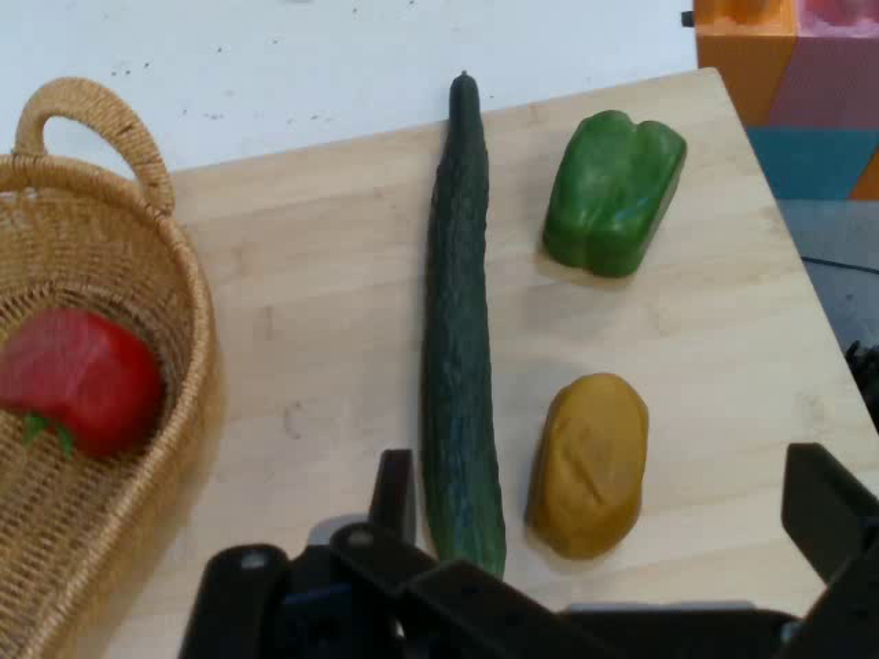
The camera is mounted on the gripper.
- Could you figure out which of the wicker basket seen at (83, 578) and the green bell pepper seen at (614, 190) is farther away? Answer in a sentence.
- Comparing how far the wicker basket seen at (83, 578) and the green bell pepper seen at (614, 190) are from the camera, the farther is the green bell pepper.
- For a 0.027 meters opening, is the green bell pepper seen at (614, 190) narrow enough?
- No
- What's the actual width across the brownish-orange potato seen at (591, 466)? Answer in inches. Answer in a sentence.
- A gripper closing on the brownish-orange potato seen at (591, 466) needs an opening of about 2.1 inches.
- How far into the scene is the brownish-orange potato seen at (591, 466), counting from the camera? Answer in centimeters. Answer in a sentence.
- The camera is separated from the brownish-orange potato seen at (591, 466) by 39.2 centimeters.
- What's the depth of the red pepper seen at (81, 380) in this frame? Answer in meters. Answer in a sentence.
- The distance from the camera to the red pepper seen at (81, 380) is 0.415 meters.
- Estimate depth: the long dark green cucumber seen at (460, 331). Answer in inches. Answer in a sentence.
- From where the picture was taken, the long dark green cucumber seen at (460, 331) is about 17.7 inches away.
